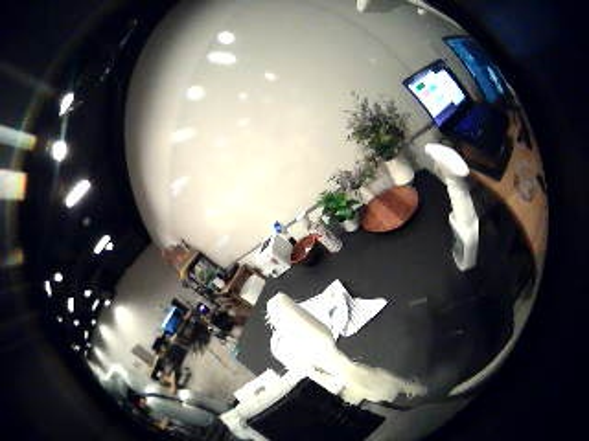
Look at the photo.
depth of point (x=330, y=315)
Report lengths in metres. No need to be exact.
0.36
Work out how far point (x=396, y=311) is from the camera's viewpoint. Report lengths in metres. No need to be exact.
0.26
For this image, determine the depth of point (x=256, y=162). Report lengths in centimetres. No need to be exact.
85
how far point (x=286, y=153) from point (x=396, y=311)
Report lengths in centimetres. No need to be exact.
84
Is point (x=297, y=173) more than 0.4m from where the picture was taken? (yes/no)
Yes.
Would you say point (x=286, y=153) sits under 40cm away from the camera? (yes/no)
No.
